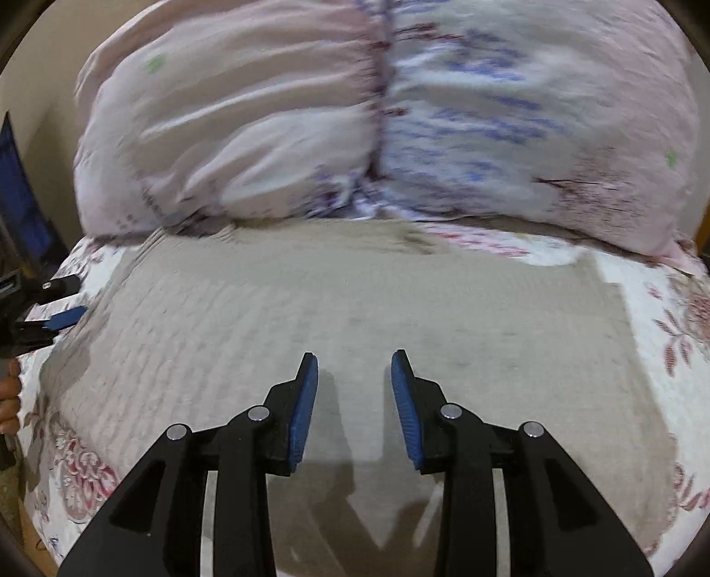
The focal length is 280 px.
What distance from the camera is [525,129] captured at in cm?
17.1

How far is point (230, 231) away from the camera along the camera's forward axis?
0.852 ft

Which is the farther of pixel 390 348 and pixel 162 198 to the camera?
pixel 162 198

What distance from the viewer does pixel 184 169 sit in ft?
0.740

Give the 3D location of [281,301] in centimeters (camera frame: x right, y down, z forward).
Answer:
(-4.9, 0.9, 18.2)

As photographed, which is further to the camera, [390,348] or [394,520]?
[390,348]

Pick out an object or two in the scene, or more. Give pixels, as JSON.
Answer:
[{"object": "beige cable-knit sweater", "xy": [355, 303]}, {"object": "floral bedspread", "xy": [673, 321]}]

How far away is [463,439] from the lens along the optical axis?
64 mm

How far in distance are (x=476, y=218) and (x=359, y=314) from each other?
174 mm

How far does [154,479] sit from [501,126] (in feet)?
0.942

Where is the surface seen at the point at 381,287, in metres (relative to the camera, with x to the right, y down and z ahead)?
(0.018, -0.001, 0.188)

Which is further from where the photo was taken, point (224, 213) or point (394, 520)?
point (224, 213)

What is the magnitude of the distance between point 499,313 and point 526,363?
0.040 metres

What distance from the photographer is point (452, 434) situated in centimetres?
6.9

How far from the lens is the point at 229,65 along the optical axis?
0.551 ft

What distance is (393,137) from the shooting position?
22.9 centimetres

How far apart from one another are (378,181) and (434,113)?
9.1 centimetres

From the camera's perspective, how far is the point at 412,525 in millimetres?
81
